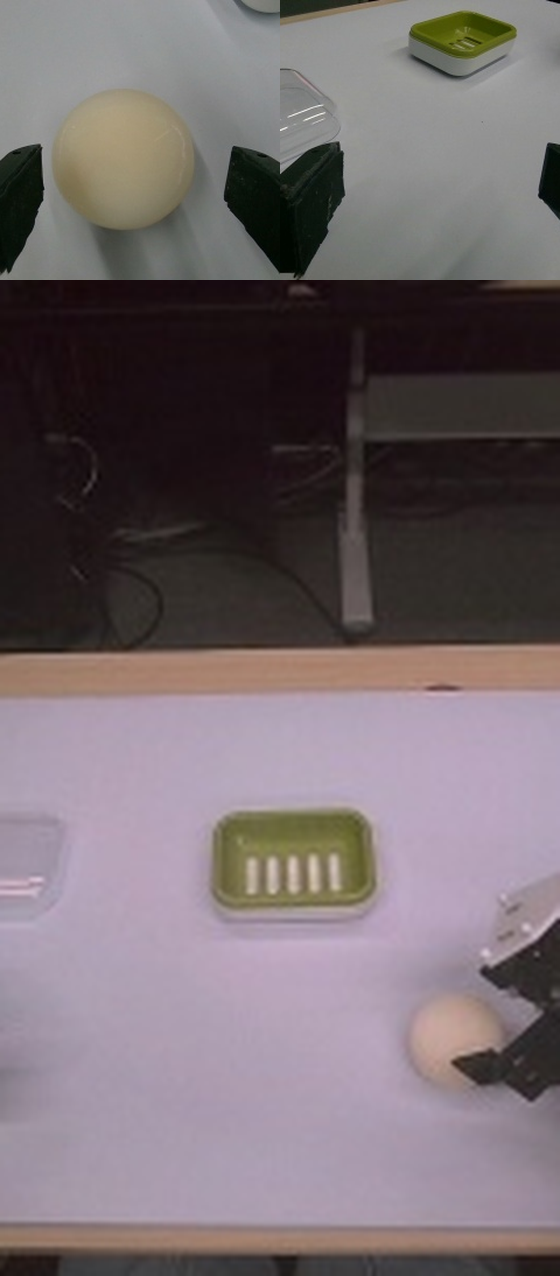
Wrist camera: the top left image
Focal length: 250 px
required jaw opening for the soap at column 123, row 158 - 7 cm.
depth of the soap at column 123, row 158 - 11 cm.
